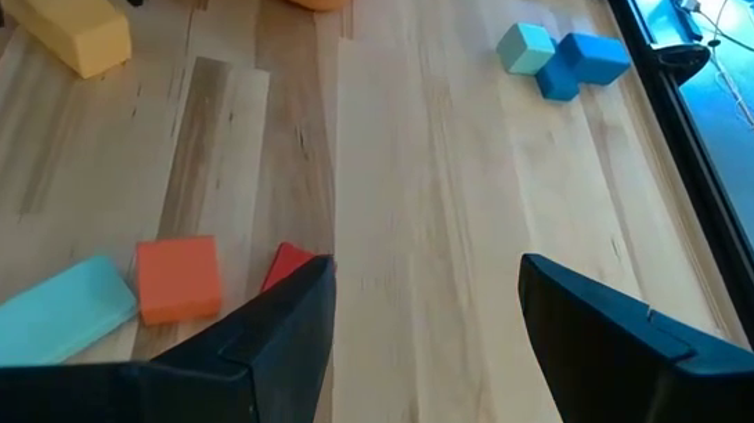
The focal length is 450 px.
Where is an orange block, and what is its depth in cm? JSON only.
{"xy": [177, 278], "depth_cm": 18.2}
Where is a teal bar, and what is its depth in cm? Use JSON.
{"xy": [35, 318], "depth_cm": 17.0}
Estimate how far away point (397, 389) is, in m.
0.22
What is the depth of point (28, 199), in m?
0.20
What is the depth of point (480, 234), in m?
0.29
